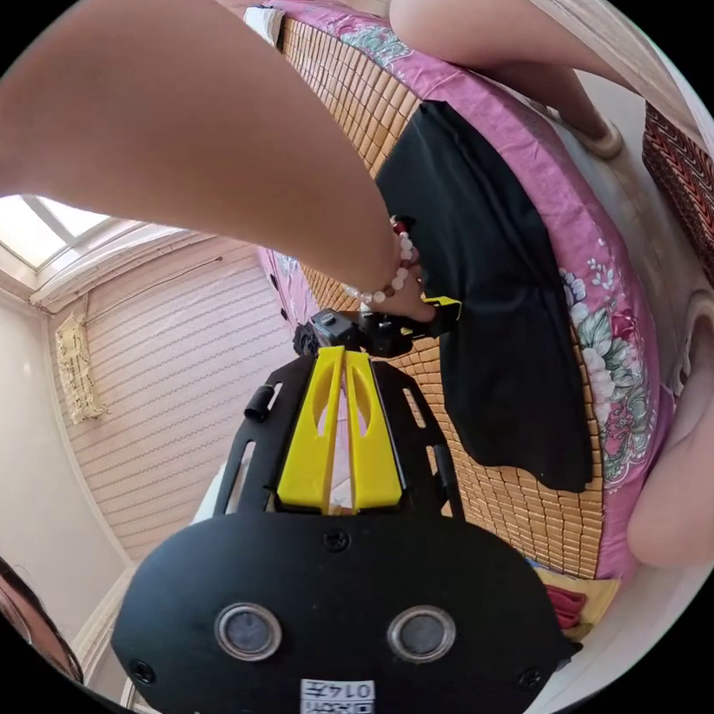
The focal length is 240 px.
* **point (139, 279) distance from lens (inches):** 64.3
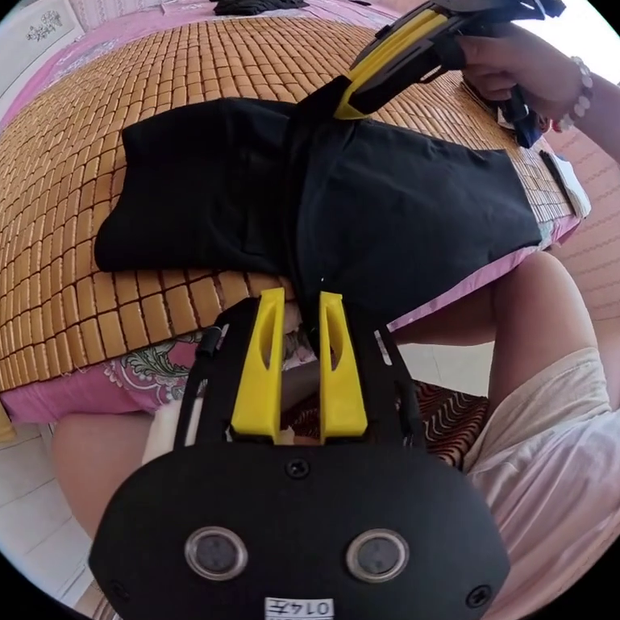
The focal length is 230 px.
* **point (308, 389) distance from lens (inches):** 26.6
